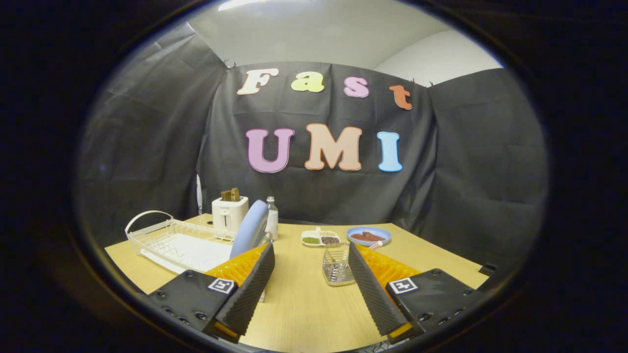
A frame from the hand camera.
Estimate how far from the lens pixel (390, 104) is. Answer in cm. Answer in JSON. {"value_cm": 101}
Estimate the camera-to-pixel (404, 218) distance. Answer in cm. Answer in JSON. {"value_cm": 99}
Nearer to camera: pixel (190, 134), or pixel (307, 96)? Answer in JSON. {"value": "pixel (190, 134)"}
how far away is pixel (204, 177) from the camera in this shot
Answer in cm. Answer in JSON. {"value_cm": 89}
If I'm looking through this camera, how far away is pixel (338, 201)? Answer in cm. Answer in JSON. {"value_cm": 103}
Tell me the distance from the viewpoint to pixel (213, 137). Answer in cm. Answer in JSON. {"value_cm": 87}
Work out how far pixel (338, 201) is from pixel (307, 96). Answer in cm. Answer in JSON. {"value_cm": 85}
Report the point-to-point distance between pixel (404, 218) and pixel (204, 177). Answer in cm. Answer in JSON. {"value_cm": 141}
